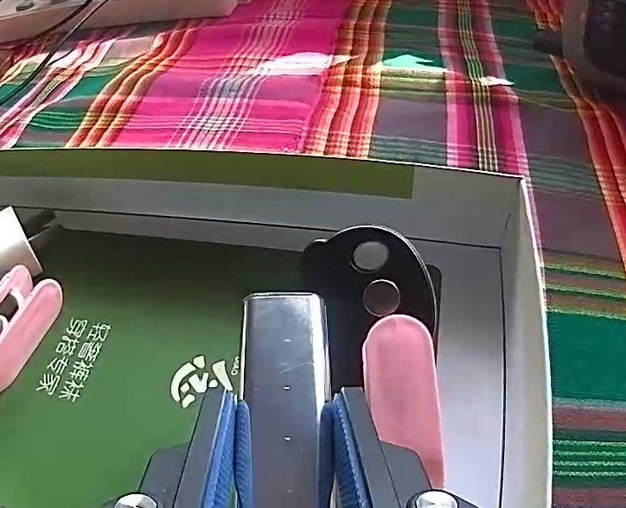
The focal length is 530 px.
1. How much distance lies between the dark metal bar at (286, 381) and the pink strip at (401, 381), point to point?
(A) 2.9 cm (B) 13.0 cm (C) 6.1 cm
A
2. Of the two, the dark metal bar at (286, 381) and point (279, 46), which is closest to the camera?
(A) point (279, 46) (B) the dark metal bar at (286, 381)
B
3. What's the camera's distance to the pink strip at (401, 381)?
(A) 4.1 cm (B) 12.8 cm (C) 2.4 cm (D) 7.3 cm
B
4. camera to point (92, 65) longer than camera to point (124, 195)?
(A) Yes (B) No
A
5. How far into the scene is point (394, 15), counting from the camera?
(A) 35.4 cm (B) 170.5 cm (C) 77.7 cm
A
6. I need the actual distance from point (279, 46) to point (124, 195), not the on-screen one.
(A) 11.1 cm (B) 17.1 cm
B
